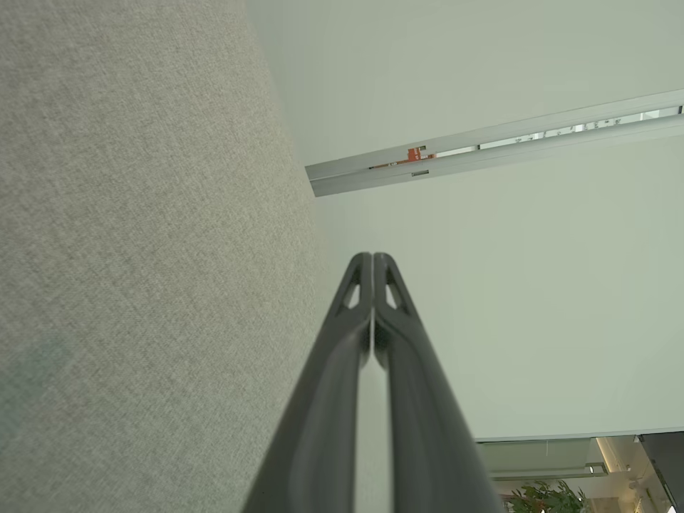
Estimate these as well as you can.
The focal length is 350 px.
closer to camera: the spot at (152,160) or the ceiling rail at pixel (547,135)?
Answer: The spot at (152,160) and the ceiling rail at pixel (547,135) differ in depth, and the closer of them is the spot at (152,160).
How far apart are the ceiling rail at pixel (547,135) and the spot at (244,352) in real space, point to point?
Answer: Between the ceiling rail at pixel (547,135) and the spot at (244,352), the distance is 64.6 centimeters.
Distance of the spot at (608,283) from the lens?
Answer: From where the picture was taken, the spot at (608,283) is about 74.1 centimeters away.
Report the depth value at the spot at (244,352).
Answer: The spot at (244,352) lies at roughly 23.8 centimeters from the camera.
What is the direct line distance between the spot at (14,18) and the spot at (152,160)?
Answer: The actual distance between the spot at (14,18) and the spot at (152,160) is close to 7.5 centimeters.
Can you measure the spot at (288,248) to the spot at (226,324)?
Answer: Straight-line distance, the spot at (288,248) to the spot at (226,324): 11.1 centimeters.
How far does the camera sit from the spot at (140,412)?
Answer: The camera is separated from the spot at (140,412) by 16.4 centimeters.
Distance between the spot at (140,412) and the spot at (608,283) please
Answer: distance from the spot at (140,412) to the spot at (608,283) is roughly 90.1 centimeters
